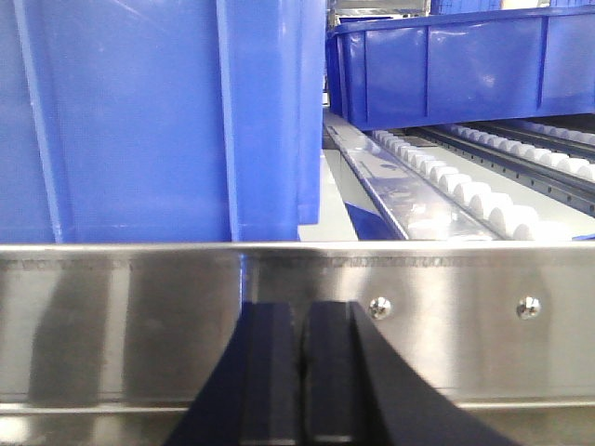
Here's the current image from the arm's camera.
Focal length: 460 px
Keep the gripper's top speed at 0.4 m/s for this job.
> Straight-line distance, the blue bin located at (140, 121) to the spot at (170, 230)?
The distance is about 0.051 m.
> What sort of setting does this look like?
It looks like an industrial workstation or storage rack with metal framing and rows of rollers.
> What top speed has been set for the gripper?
0.4 m/s
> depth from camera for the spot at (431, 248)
About 0.193 m from the camera.
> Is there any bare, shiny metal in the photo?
Yes, there is a shiny metal panel across the front.
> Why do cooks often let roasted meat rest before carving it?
Resting helps the meat hold on to its juices when it's cut.
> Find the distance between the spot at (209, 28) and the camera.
Roughly 0.182 m.
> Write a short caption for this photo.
Blue containers beside white rollers on a metal frame
